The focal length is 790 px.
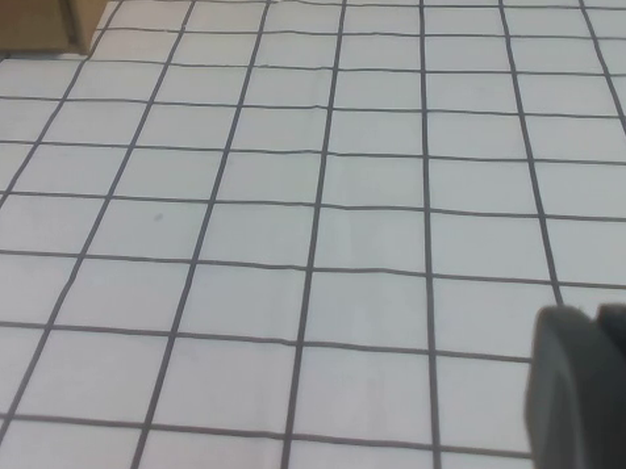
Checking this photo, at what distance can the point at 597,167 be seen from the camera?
366 mm

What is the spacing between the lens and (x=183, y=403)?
0.899ft

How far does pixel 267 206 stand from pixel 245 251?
29 mm

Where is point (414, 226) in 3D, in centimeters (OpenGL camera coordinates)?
(4.3, 0.3, -33.8)

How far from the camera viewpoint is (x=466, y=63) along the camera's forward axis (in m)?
0.436

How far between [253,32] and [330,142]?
0.122 meters

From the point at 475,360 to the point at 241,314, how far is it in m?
0.088

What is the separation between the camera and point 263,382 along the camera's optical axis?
28.0cm

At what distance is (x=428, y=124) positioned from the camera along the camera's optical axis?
1.295 ft

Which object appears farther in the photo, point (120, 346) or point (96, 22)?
point (96, 22)

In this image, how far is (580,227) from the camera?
0.336 m

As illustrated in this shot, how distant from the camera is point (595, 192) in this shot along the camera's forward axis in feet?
1.158

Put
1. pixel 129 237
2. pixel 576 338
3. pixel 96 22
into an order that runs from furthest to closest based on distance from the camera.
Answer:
pixel 96 22 → pixel 129 237 → pixel 576 338

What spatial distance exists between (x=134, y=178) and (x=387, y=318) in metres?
0.142

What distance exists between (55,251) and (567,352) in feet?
0.897

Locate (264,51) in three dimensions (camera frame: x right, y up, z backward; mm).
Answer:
(-27, 105, -451)

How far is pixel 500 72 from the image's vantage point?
0.428 m

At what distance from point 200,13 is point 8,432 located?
0.303m

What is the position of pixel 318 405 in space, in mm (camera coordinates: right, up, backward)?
(2, -58, -273)

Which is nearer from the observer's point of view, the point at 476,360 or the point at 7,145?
the point at 476,360

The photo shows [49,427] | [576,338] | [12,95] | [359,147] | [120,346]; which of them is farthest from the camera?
[12,95]

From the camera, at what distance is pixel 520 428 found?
0.265m
